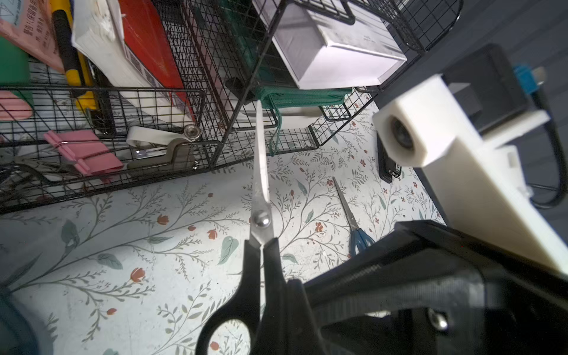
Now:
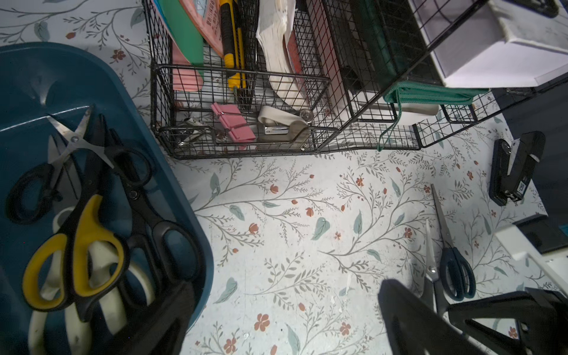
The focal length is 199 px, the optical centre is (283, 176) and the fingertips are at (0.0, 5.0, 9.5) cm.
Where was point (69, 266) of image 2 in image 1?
out of view
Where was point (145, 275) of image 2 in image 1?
out of view
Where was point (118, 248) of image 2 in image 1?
out of view
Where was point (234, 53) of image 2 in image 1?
[79, 69]
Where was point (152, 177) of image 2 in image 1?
out of view
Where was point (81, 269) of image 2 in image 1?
out of view
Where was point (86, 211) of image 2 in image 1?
out of view
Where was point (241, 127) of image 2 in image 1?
[98, 156]
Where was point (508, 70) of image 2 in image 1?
[350, 72]
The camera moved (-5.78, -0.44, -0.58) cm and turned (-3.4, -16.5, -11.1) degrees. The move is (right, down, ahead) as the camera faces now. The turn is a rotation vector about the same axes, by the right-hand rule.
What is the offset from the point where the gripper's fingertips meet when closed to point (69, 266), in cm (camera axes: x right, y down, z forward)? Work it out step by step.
Same point in image 1: out of view, so can't triangulate
Estimated depth ≈ 15.8 cm
Right of the camera ≈ -17.0 cm
Down from the camera ≈ 6.7 cm
Offset = (right, down, depth) - fingertips = (-17.0, 6.7, 15.8) - (0.0, 5.0, 9.5) = (-17.0, 1.7, 6.3) cm
Between the fingers? no
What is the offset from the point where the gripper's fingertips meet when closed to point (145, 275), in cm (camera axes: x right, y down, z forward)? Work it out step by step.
Same point in image 1: out of view, so can't triangulate
Estimated depth ≈ 18.7 cm
Right of the camera ≈ -13.0 cm
Down from the camera ≈ 8.7 cm
Offset = (right, down, depth) - fingertips = (-13.0, 8.7, 18.7) - (0.0, 5.0, 9.5) = (-13.0, 3.7, 9.2) cm
Between the fingers? no
